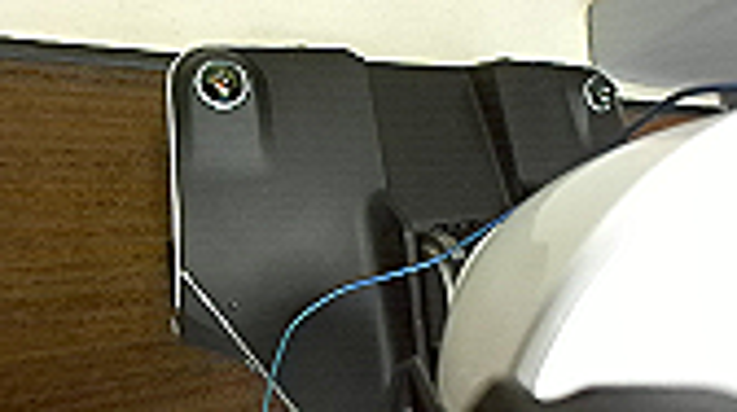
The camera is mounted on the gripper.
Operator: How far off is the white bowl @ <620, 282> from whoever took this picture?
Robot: 14.0 centimetres
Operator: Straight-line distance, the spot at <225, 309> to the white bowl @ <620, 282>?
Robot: 34.1 centimetres
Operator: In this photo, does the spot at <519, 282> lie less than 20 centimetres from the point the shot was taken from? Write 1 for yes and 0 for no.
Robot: 1
